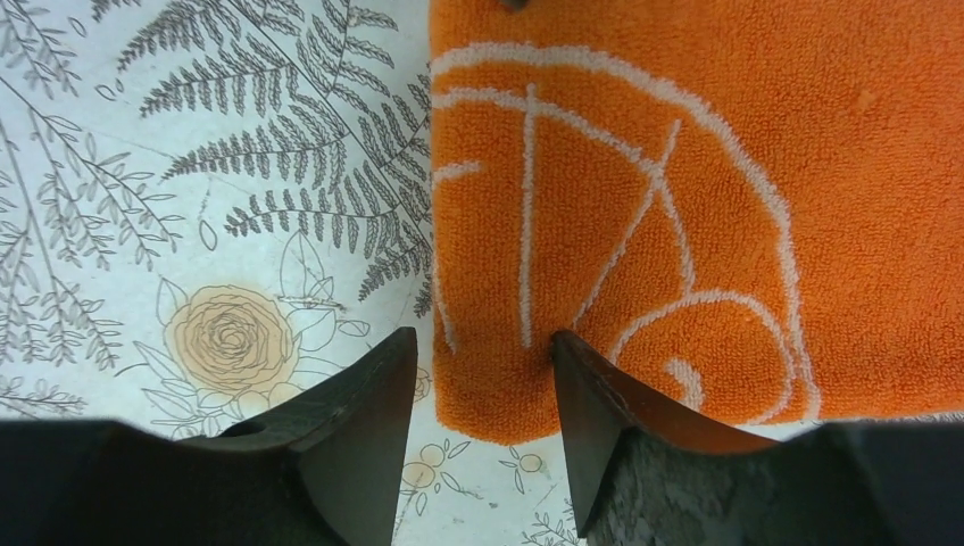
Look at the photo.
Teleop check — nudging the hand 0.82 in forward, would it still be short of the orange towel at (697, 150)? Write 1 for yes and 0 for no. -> 1
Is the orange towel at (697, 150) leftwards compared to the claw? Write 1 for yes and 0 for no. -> 0
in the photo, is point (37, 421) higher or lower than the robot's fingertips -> lower
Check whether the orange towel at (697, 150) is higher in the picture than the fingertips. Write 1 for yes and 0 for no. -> 1
